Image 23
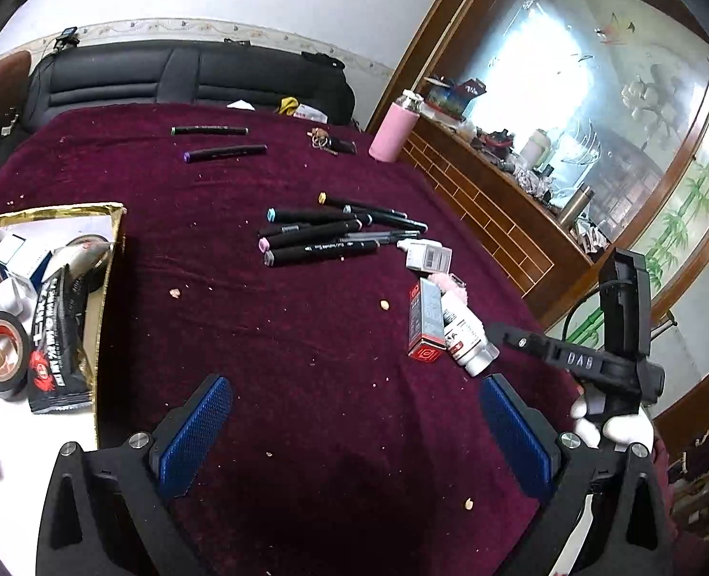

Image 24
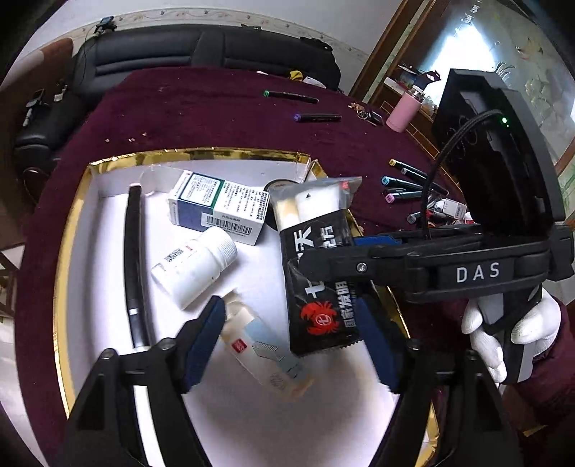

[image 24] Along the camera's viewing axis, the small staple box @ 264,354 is 5.2 inches out.
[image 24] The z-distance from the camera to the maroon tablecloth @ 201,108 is 11.0 inches.
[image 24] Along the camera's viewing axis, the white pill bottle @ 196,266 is 5.0 inches out.
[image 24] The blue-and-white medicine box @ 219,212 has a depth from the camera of 5.9 inches.
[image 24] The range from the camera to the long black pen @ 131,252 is 5.1 inches.
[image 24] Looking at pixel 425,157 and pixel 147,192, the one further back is pixel 425,157.
